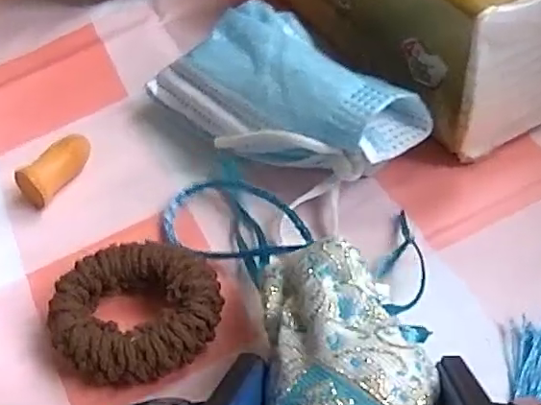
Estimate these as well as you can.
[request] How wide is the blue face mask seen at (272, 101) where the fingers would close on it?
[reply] 3.7 centimetres
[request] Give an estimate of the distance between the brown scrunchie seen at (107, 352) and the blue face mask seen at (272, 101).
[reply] 8.4 centimetres
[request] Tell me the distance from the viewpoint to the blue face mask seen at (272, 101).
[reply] 20.3 centimetres
